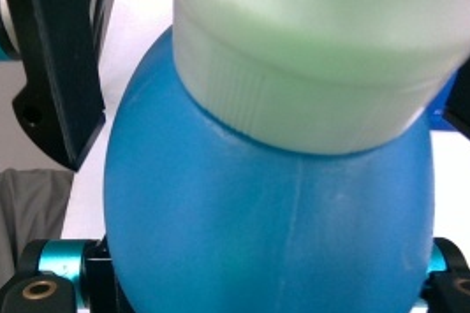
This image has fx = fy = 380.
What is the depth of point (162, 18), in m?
0.47
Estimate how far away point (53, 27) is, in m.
0.06
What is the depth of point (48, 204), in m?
0.38
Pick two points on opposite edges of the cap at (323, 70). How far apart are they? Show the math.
Physical size ≈ 2.8 cm
Endpoints: (176, 70), (455, 70)
Apparent size = 455 - 176 = 279 px
